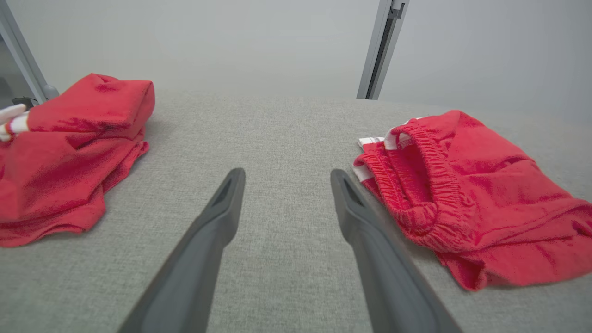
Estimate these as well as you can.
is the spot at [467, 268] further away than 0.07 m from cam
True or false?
True
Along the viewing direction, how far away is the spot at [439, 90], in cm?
69.1
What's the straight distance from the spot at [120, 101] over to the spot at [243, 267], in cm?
19.1
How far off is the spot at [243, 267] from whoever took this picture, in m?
0.150
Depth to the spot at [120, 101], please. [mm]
209
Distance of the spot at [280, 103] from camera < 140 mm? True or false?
False
